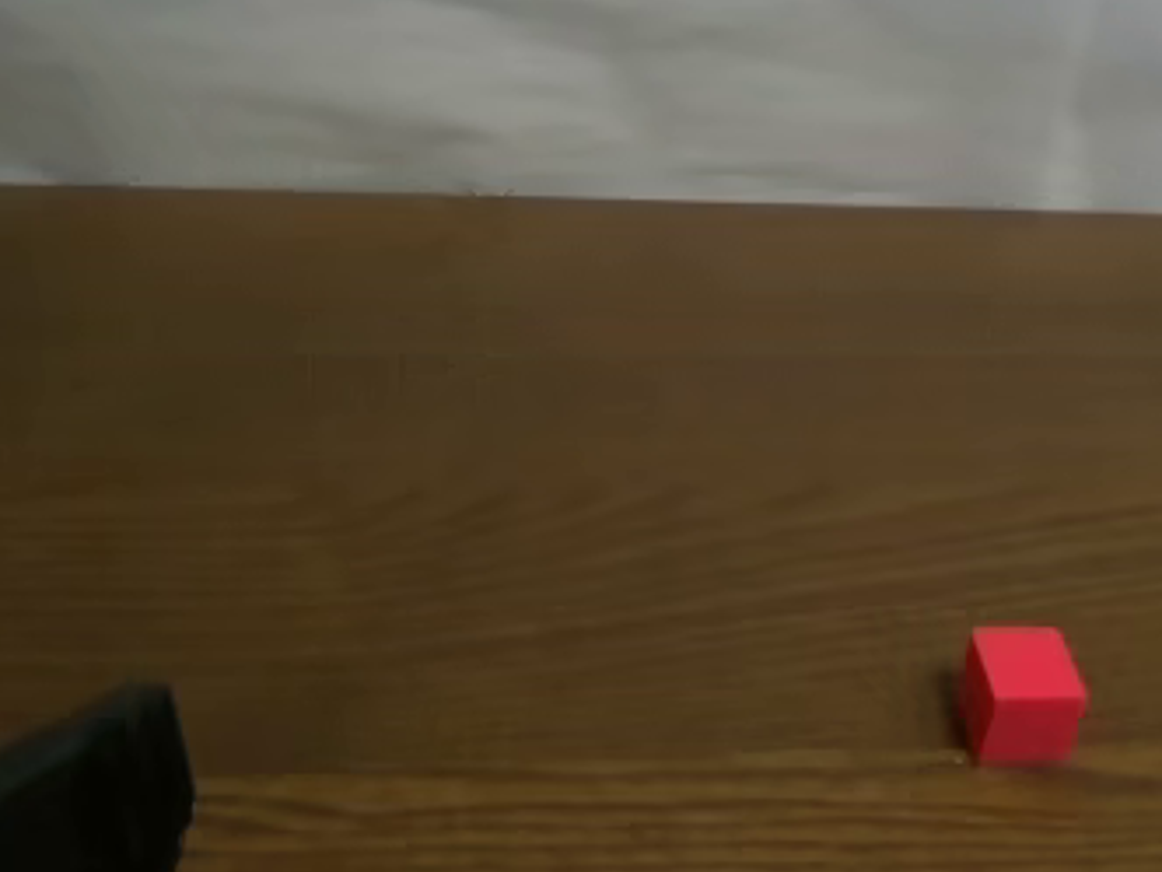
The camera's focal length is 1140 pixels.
To grasp the red cube, the gripper must open about 0.03 m.
